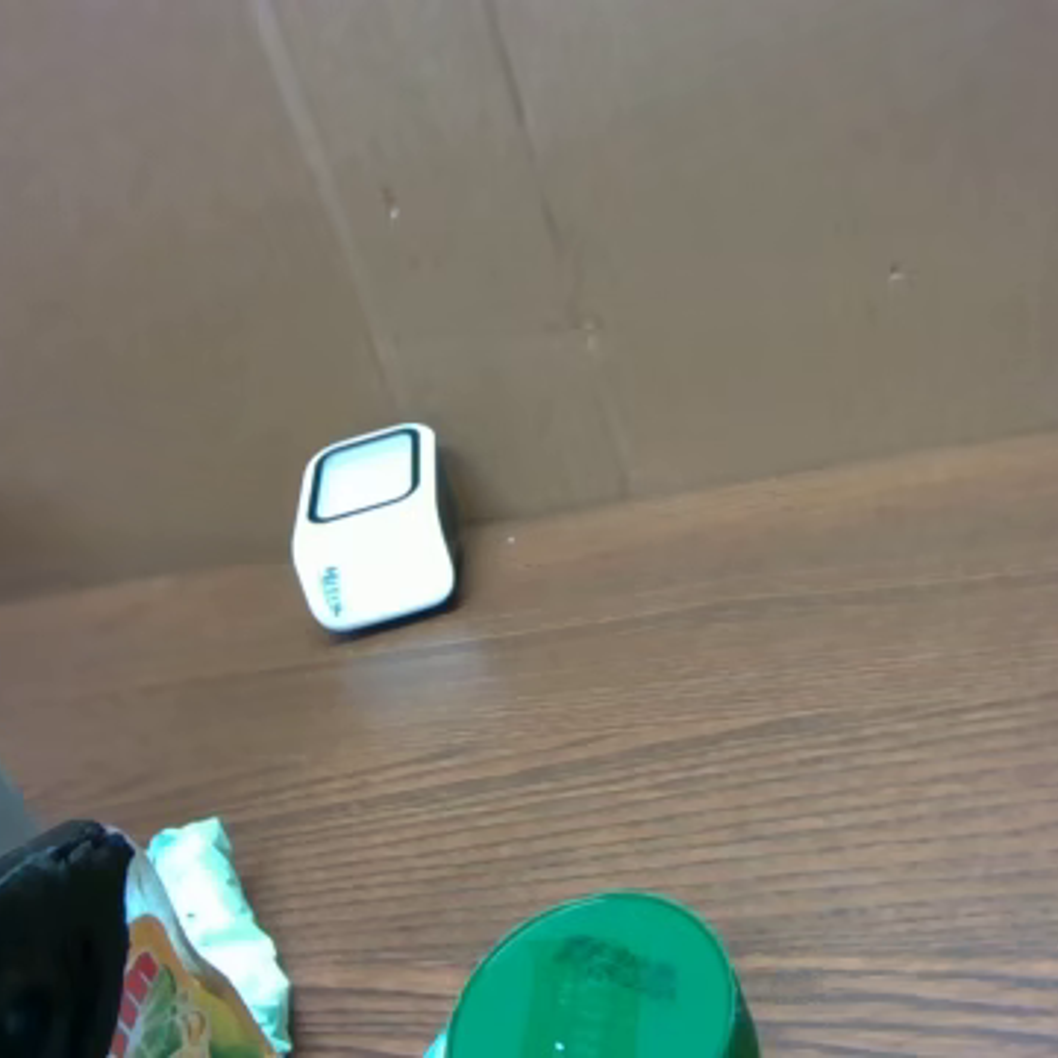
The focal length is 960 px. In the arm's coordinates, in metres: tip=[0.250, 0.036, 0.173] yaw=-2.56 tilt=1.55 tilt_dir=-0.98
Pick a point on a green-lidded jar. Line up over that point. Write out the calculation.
Green-lidded jar: pixel (606, 983)
Spot straight below the gripper: below the image
Offset right in the image ≈ -0.032 m
Offset up in the image ≈ 0.074 m
Image right, in the arm's axes = (cos(yaw), sin(yaw)) = (cos(-2.56), sin(-2.56)) = (-0.836, -0.549)
Image up, in the arm's axes = (-sin(yaw), cos(yaw)) = (0.549, -0.836)
Move = offset right · image right + offset up · image up = -0.032 · (-0.836, -0.549) + 0.074 · (0.549, -0.836) = (0.067, -0.044) m
Goal = tip + move = (0.250, 0.036) + (0.067, -0.044) = (0.317, -0.008) m
Length of the move = √(0.067² + (-0.044)²) = 0.080 m
Lined up before the move (within 0.02 m)? 0.080 ≥ 0.02, so no
